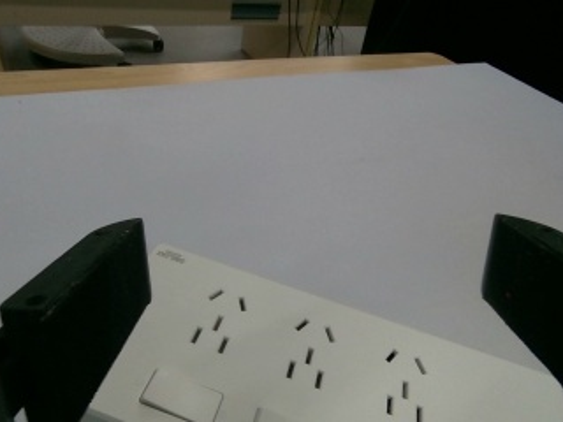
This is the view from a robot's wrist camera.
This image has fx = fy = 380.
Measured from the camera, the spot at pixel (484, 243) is 11.5 inches away.
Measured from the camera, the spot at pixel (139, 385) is 5.8 inches away.
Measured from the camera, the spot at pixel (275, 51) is 70.5 inches away.
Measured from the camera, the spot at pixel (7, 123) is 11.5 inches away.
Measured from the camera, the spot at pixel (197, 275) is 7.5 inches away.
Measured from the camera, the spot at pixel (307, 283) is 9.1 inches away.
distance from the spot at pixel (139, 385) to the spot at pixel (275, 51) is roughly 72.3 inches
